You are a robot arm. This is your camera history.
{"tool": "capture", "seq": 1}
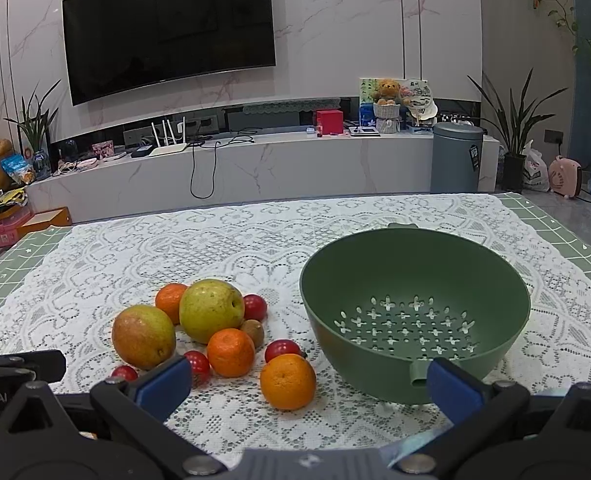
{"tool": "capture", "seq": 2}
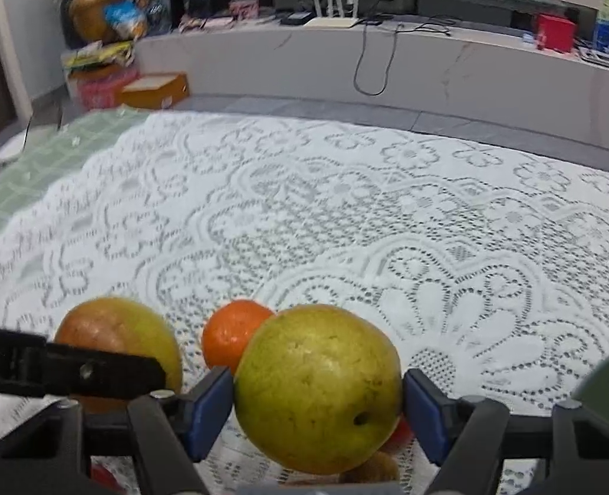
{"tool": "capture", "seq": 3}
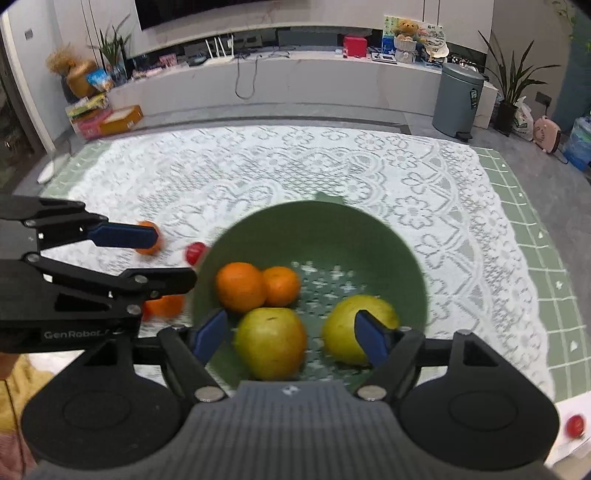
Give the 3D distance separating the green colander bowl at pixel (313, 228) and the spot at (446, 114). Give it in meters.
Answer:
1.5
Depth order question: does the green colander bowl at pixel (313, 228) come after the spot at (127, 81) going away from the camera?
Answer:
No
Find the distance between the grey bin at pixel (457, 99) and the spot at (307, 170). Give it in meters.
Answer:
1.3
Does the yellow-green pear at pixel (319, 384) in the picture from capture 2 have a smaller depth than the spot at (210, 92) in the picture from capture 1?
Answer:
Yes
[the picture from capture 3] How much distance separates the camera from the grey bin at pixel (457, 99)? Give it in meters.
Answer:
1.1
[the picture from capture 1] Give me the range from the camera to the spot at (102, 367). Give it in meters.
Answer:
0.3
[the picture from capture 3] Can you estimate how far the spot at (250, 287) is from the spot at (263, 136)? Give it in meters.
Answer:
0.4
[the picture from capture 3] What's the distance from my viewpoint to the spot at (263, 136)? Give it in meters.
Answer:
0.5
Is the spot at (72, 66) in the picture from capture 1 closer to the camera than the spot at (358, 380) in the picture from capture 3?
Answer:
No
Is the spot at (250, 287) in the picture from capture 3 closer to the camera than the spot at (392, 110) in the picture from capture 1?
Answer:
Yes
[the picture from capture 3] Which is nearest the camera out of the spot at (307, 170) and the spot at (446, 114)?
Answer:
spot at (307, 170)
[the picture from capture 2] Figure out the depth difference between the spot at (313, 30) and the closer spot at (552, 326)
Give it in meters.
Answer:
1.3
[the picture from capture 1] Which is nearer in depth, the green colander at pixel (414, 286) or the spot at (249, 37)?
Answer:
green colander at pixel (414, 286)
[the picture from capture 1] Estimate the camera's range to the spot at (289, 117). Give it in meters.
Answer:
2.0
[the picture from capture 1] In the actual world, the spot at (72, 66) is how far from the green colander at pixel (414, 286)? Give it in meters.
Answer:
2.2
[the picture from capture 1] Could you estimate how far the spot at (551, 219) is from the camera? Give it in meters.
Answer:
0.6
